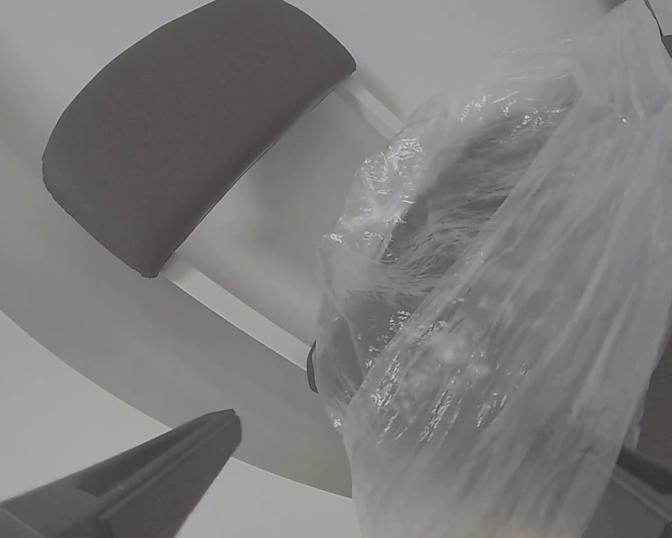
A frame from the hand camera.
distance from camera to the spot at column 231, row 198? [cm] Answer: 48.3 centimeters
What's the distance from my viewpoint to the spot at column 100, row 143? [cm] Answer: 26.2 centimeters
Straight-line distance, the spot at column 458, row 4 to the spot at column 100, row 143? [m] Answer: 0.642 meters
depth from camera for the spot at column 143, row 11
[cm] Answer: 37.1 centimeters
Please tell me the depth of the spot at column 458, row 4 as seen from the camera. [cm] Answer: 47.5 centimeters
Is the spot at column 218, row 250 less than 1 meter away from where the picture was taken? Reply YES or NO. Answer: YES
